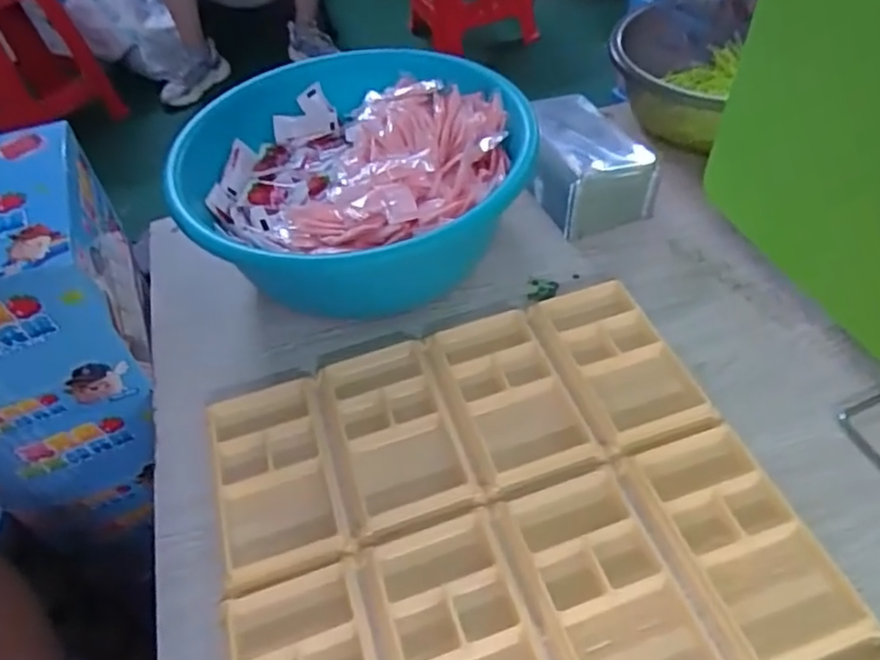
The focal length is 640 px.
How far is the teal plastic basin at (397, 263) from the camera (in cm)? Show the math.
Opposite edges: (163, 177), (532, 177)
True span ~ 31.0 cm
Span in the image = 532 - 163 = 369 px
Depth = focal length * true span / span in the image = 640 * 31.0 / 369 = 53.8 cm
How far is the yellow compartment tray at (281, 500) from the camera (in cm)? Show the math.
Opposite edges: (248, 393), (291, 576)
True span ~ 12.2 cm
Span in the image = sqrt((291 - 248)**2 + (576 - 393)**2) = 188 px
Depth = focal length * true span / span in the image = 640 * 12.2 / 188 = 41.5 cm
